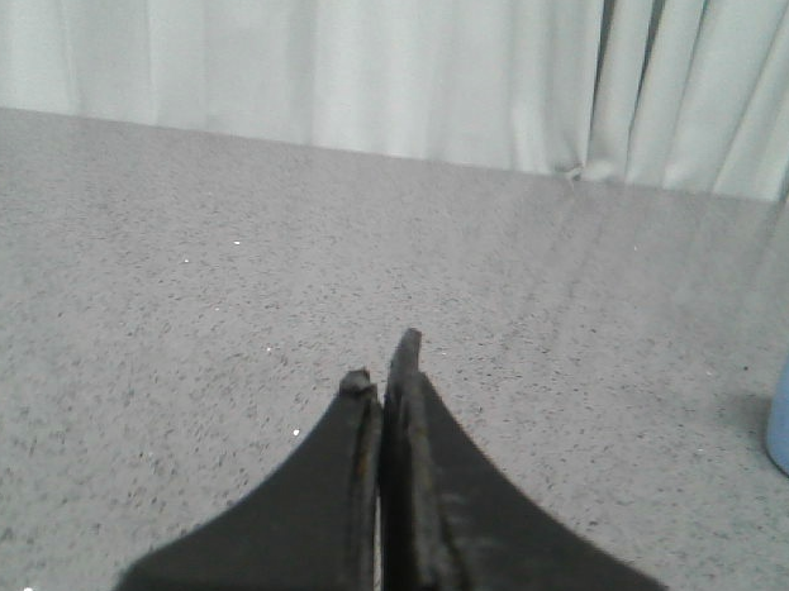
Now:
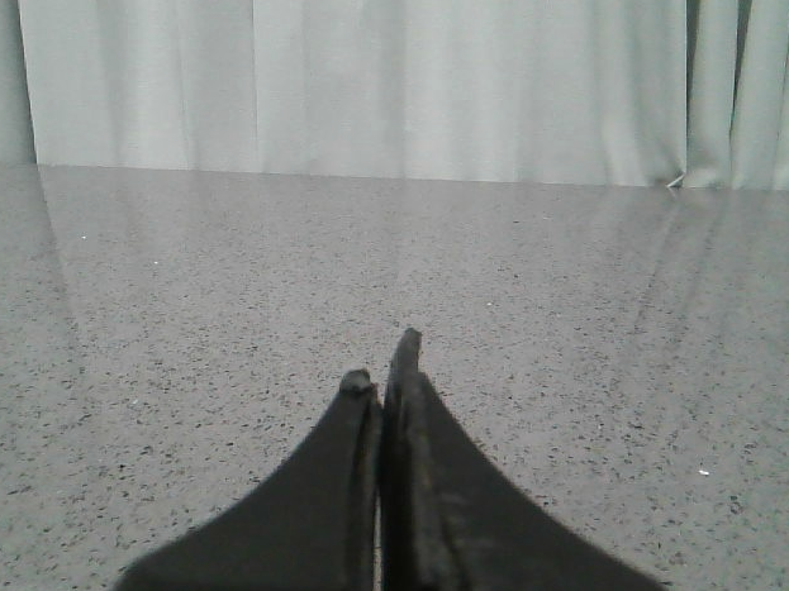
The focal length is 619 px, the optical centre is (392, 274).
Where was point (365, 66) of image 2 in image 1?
[273, 22]
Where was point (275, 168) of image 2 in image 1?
[171, 122]
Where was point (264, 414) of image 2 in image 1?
[131, 482]
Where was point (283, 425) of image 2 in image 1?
[150, 498]
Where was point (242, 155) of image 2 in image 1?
[133, 103]
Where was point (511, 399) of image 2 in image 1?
hidden
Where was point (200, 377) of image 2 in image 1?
[66, 430]
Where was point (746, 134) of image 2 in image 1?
[644, 132]
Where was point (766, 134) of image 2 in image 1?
[662, 134]
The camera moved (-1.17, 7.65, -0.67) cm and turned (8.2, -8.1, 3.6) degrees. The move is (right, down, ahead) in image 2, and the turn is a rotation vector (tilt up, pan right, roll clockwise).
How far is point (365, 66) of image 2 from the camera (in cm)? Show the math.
Match in image 1: (273, 22)
Lens distortion: small
With the camera's turn undone = (273, 22) rotated by (-8.2, 8.1, -3.6) degrees = (353, 128)
Shift in y = 128 - 66 = 62 px
Pixels from centre = 128 - 274 = -146 px
Depth = (focal length * move down - pixels from centre * move ahead) / shift = (619 * 7.65 - (-146) * (-0.67)) / 62 = (4735.35 - 97.82) / 62 = 4637.53 / 62 = 74.8 cm
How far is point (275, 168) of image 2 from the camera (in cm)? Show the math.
Match in image 1: (171, 122)
Lens distortion: small
With the camera's turn undone = (171, 122) rotated by (-8.2, 8.1, -3.6) degrees = (264, 228)
Shift in y = 228 - 168 = 60 px
Pixels from centre = 228 - 274 = -46 px
Depth = (focal length * move down - pixels from centre * move ahead) / shift = (619 * 7.65 - (-46) * (-0.67)) / 60 = (4735.35 - 30.82) / 60 = 4704.53 / 60 = 78.4 cm
